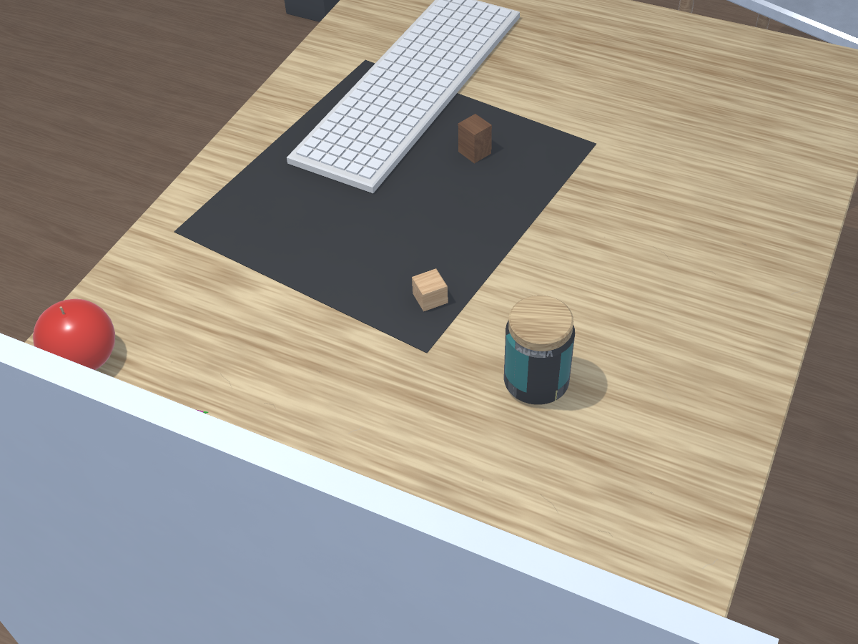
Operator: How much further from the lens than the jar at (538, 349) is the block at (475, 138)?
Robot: 29.3 cm
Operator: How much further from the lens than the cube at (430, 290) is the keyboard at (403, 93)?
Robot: 25.9 cm
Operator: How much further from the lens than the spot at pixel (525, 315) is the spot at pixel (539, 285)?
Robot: 16.8 cm
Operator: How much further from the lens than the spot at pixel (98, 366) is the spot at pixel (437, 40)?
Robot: 38.2 cm
